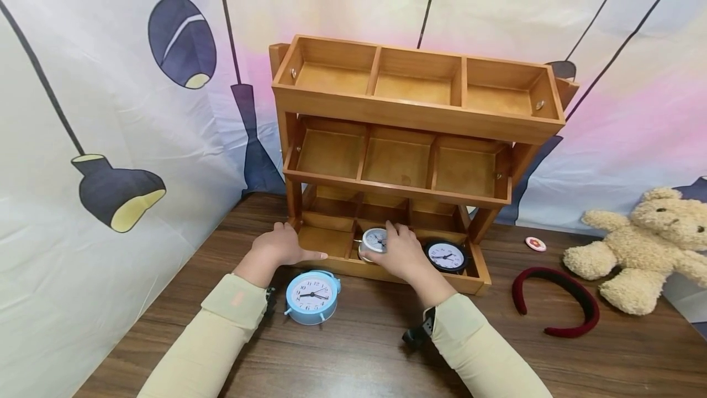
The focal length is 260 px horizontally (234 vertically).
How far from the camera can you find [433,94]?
1.380 ft

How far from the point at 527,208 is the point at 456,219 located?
0.18 meters

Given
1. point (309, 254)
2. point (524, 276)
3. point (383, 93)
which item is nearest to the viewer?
point (383, 93)

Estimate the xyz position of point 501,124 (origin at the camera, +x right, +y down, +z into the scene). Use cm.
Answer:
(19.3, -11.3, 35.8)

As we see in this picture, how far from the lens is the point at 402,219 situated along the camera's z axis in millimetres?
686

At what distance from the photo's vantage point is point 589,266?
54.3 cm

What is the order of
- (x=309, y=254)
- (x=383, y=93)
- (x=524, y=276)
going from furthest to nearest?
(x=524, y=276)
(x=309, y=254)
(x=383, y=93)

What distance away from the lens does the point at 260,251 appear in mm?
390

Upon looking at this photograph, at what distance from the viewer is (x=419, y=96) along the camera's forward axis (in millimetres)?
415

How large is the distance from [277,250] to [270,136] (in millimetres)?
306

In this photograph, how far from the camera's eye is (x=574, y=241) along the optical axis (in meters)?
0.68

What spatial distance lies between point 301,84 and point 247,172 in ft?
1.03

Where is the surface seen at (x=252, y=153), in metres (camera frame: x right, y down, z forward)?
(-0.247, -0.113, 0.588)

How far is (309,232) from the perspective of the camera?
607 millimetres

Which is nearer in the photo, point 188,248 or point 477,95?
point 477,95

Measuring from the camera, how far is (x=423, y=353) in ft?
1.35

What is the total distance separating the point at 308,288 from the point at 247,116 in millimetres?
389

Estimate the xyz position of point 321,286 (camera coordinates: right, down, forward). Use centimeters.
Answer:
(-7.2, 17.5, 46.5)

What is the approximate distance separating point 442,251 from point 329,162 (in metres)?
0.31

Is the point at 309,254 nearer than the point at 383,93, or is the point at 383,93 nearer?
the point at 383,93

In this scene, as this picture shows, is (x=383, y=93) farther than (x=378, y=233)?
No

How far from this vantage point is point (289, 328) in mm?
428

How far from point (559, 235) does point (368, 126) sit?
623 mm
